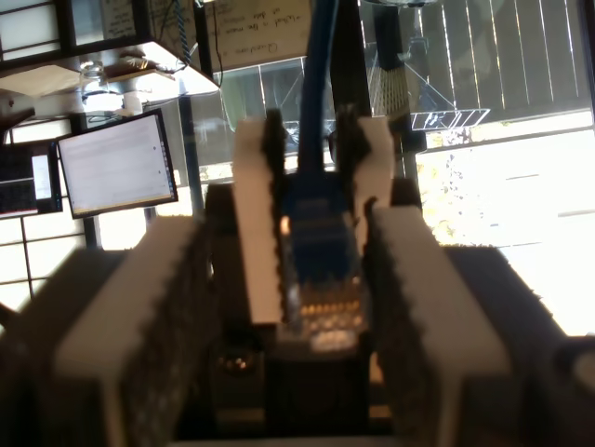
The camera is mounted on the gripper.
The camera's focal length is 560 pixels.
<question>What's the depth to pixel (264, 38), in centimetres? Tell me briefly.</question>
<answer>Seen from the camera, pixel (264, 38) lies at a depth of 236.6 centimetres.</answer>
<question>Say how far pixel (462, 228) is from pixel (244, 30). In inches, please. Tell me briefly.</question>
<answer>Pixel (462, 228) and pixel (244, 30) sit about 58.8 inches from each other.</answer>
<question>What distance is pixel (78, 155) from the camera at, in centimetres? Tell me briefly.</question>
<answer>The camera is separated from pixel (78, 155) by 217.0 centimetres.</answer>
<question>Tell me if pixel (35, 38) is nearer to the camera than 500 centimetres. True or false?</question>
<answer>true</answer>
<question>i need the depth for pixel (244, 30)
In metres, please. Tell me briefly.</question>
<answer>From the viewpoint of this photo, pixel (244, 30) is 2.359 metres away.</answer>
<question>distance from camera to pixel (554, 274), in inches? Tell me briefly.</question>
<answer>In camera coordinates, pixel (554, 274) has a depth of 116.9 inches.</answer>
